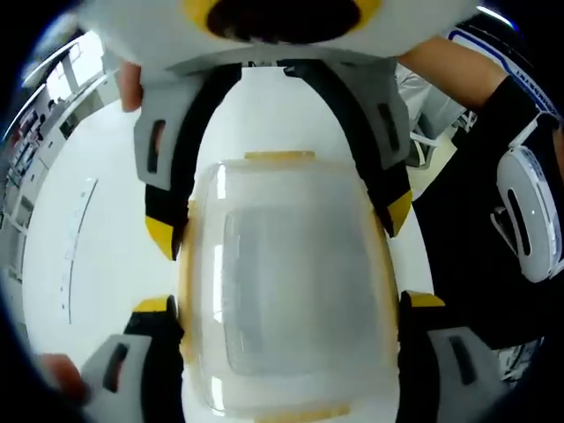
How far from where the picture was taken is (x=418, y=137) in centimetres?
61.3

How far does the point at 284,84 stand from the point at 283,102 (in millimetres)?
108

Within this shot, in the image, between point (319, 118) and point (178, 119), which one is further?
point (319, 118)

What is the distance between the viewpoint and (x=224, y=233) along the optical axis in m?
0.20

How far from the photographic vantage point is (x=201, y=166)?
242 mm

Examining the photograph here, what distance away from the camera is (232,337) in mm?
146

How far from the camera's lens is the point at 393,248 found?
201 millimetres

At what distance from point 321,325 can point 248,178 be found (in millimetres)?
194

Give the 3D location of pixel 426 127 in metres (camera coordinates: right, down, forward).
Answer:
(0.743, -0.445, 0.705)

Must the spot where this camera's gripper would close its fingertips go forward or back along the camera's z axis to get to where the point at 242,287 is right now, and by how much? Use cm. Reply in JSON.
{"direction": "forward", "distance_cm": 4.8}

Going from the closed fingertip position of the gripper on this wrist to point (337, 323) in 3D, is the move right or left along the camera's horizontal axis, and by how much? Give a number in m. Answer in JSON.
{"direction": "right", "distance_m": 0.055}

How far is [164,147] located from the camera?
6.8 cm

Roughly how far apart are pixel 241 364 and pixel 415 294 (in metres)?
0.17

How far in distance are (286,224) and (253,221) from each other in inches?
1.50

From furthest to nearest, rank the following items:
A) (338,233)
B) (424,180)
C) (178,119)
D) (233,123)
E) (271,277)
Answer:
1. (424,180)
2. (233,123)
3. (338,233)
4. (271,277)
5. (178,119)

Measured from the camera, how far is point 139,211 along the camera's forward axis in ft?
0.66

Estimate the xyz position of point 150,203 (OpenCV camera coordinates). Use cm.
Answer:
(-7.6, -0.4, 8.4)

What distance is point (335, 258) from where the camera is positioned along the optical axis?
0.19 meters

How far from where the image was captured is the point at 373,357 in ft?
0.45

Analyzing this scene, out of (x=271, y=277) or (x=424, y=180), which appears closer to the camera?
(x=271, y=277)

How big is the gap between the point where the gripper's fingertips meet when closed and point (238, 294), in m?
0.07

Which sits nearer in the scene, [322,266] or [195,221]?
[195,221]

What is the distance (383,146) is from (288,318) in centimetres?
16.6

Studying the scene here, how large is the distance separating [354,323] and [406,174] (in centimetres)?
15.6

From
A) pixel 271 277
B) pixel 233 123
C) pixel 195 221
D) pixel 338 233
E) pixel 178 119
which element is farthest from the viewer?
pixel 233 123

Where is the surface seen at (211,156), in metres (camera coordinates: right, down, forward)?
(-0.111, -0.081, 0.253)

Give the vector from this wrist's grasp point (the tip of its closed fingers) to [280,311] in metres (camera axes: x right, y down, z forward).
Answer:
(-0.003, 0.048, 0.040)
